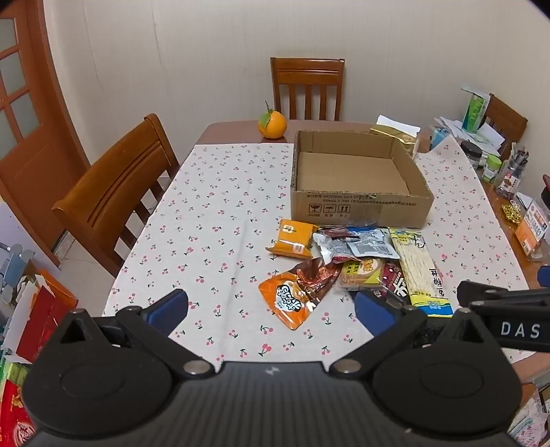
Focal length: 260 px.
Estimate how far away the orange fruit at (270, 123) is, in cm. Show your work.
Physical size: about 7.7 cm
Edge pixels: (260, 117), (284, 132)
Size in the image = sqrt((284 - 260)^2 + (132 - 117)^2) = 28 px
Distance from the camera = focal length * physical size / size in the image = 260 * 7.7 / 28 = 71.5 cm
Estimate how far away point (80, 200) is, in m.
0.385
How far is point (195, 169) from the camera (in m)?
0.606
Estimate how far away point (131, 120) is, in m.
1.467
